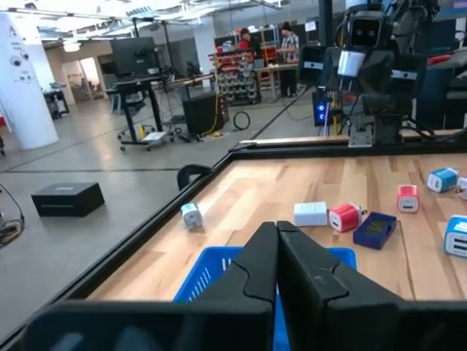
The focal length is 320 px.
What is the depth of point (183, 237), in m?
0.484
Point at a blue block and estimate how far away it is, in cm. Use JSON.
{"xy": [463, 230], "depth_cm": 34.5}
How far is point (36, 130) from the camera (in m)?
4.601
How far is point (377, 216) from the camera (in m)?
0.426
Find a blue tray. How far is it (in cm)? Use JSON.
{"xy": [217, 256], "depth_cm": 33.3}
